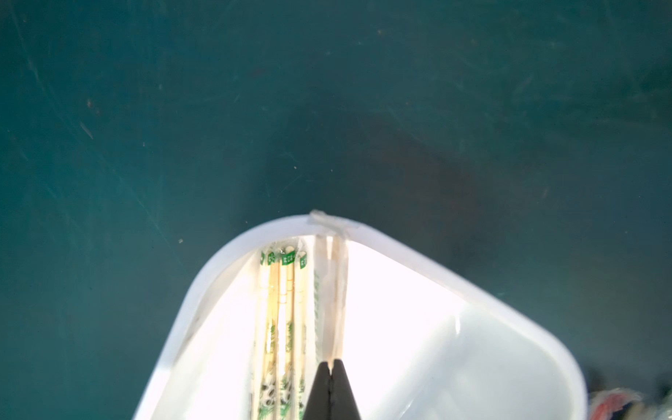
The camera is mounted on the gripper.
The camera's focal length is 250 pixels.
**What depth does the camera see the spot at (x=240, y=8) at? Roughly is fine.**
12 cm.

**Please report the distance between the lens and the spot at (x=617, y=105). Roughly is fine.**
13 cm.

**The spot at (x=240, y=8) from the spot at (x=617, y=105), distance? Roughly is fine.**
20 cm.

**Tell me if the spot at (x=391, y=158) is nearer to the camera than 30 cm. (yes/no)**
Yes.

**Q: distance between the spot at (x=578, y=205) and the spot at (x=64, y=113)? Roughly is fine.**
29 cm.

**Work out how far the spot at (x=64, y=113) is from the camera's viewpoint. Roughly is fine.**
13 cm.

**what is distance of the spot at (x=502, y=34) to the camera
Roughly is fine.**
12 cm.

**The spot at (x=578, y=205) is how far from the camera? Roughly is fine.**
14 cm.

